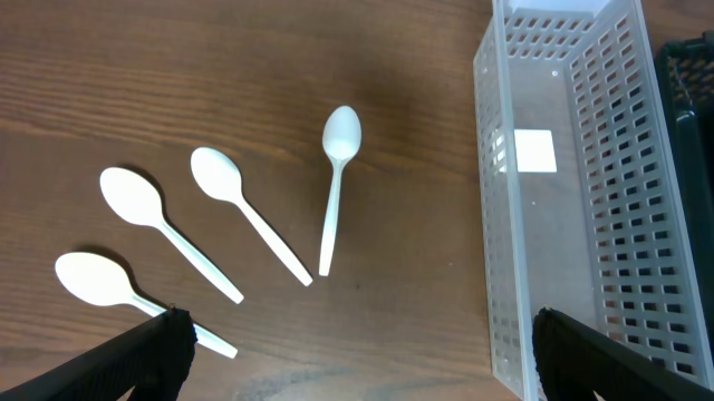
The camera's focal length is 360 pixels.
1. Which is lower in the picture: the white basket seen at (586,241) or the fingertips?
the fingertips
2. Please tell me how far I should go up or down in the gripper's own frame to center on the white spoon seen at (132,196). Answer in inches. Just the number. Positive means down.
+2.7
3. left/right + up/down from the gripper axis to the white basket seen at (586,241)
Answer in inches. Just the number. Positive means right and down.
[+8.6, +4.5]
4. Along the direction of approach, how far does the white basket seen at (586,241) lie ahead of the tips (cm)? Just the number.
22.5
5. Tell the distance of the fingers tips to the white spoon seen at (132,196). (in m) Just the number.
0.312
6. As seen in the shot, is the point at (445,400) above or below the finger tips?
below
